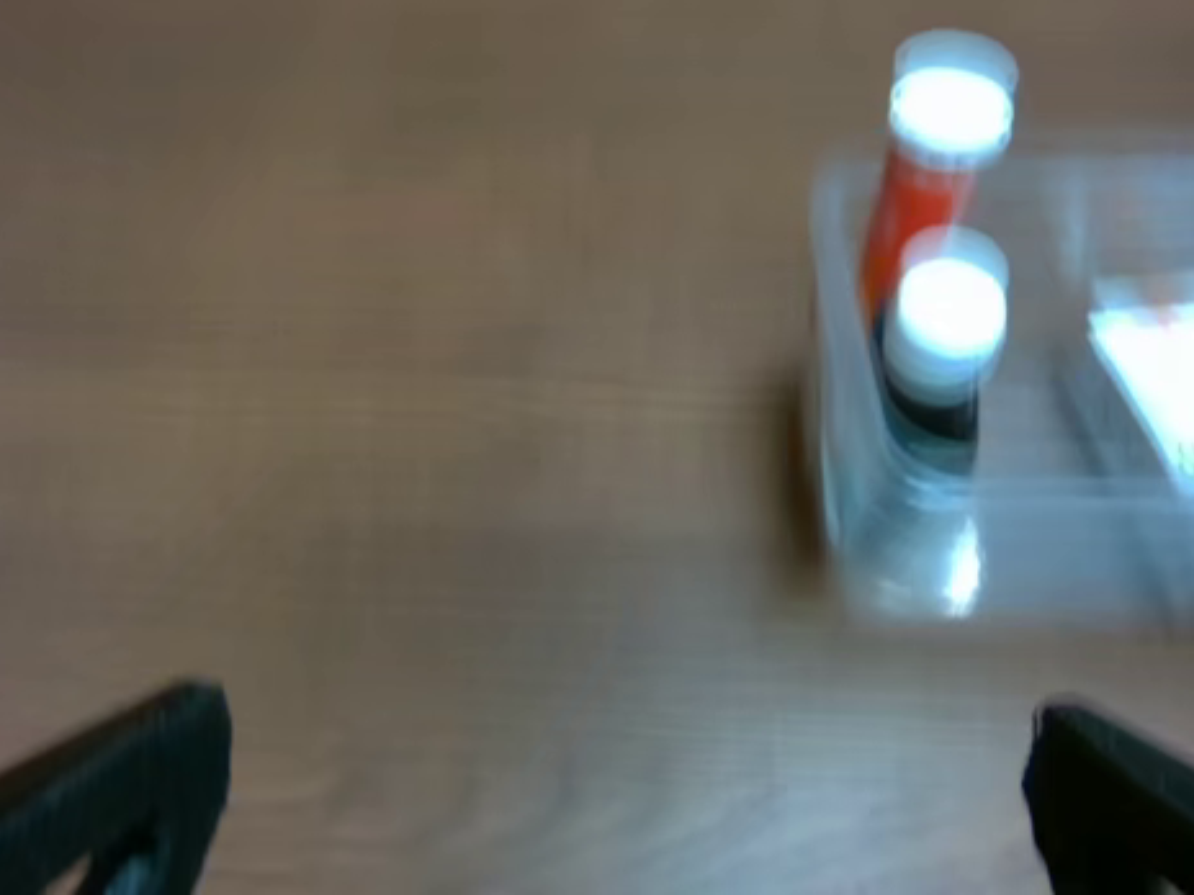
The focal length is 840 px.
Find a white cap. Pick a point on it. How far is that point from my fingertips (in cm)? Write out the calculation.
Where the fingertips would meet: at (618, 730), depth ≈ 9.5 cm
White cap: at (945, 320), depth ≈ 21.7 cm
Ahead = object depth - fingertip depth = 21.7 - 9.5 = 12.2 cm
Right of the fingertips ≈ 8.4 cm
Down from the fingertips ≈ -6.4 cm
Straight-line distance = sqrt(ahead^2 + right^2 + down^2) = sqrt(12.2^2 + 8.4^2 + (-6.4)^2) = 16.1 cm
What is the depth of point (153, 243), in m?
0.403
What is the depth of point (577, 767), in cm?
26.4
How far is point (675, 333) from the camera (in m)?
0.367
